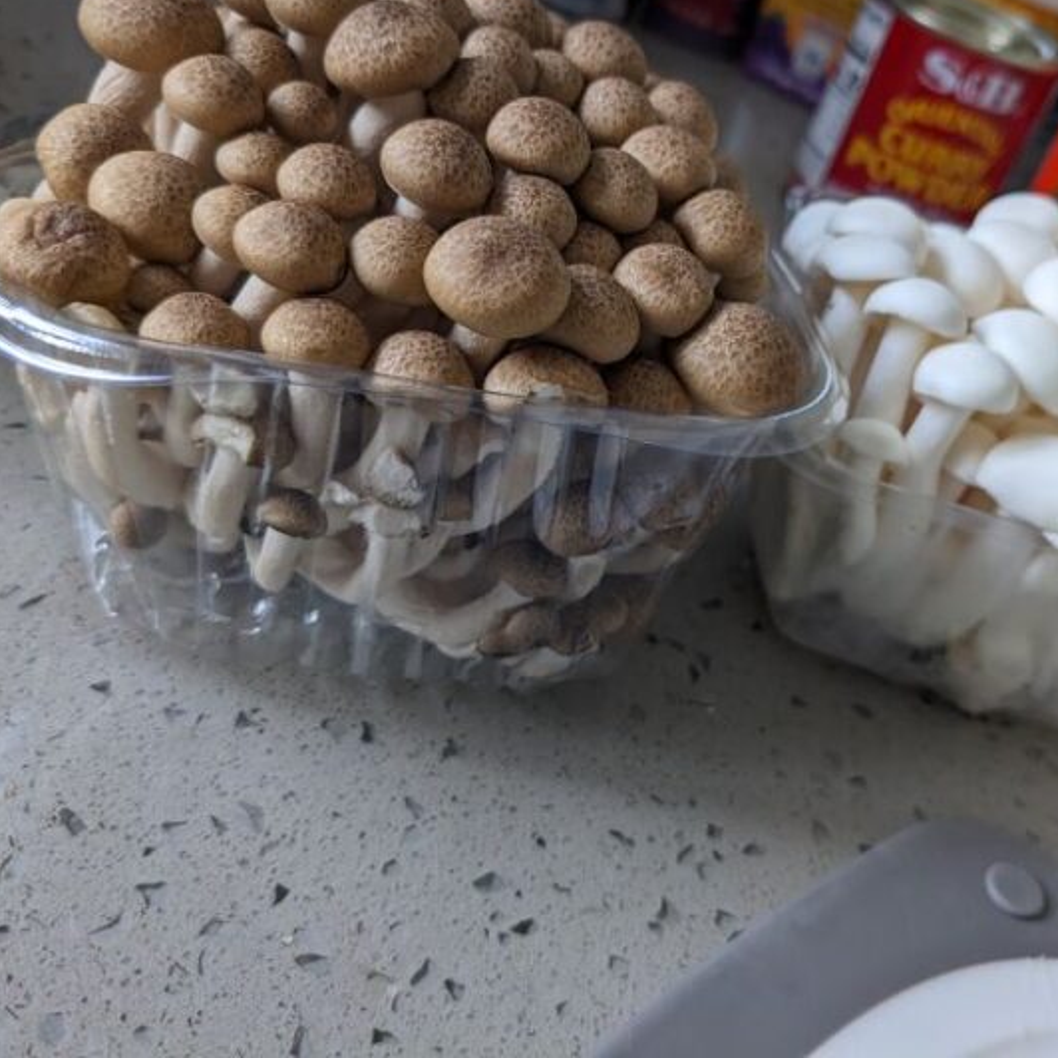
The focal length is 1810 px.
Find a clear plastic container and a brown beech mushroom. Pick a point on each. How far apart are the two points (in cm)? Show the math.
Clear plastic container: at (370, 539), depth ≈ 28.4 cm
Brown beech mushroom: at (305, 392), depth ≈ 26.5 cm
Difference in the image plane ≈ 2.3 cm
Depth difference = 28.4 - 26.5 = 1.9 cm
Straight-line distance = sqrt(difference in the image plane^2 + depth difference^2) = sqrt(2.3^2 + 1.9^2) = 3.0 cm
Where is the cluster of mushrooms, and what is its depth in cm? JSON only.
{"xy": [396, 279], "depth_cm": 26.7}
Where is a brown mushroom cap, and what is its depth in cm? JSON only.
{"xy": [498, 277], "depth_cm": 25.9}
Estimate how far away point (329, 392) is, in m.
0.27
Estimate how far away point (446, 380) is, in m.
0.27
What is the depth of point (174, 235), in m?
0.27
